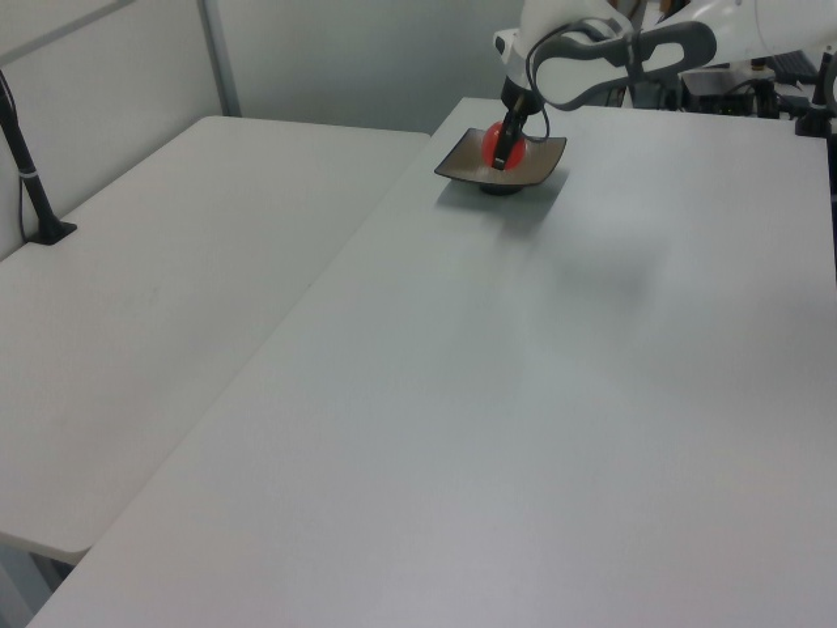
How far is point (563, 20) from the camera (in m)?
1.166
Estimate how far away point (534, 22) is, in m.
1.184
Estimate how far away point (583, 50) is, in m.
1.086
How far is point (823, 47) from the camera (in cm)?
97.0
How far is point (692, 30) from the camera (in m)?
0.999
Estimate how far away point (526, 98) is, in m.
1.291
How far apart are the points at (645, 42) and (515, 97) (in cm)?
29.6
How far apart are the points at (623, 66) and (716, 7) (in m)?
0.131
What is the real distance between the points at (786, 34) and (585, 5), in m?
0.297
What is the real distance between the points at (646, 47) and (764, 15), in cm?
14.3
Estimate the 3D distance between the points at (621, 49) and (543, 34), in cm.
17.1
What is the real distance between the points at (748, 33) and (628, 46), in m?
0.146
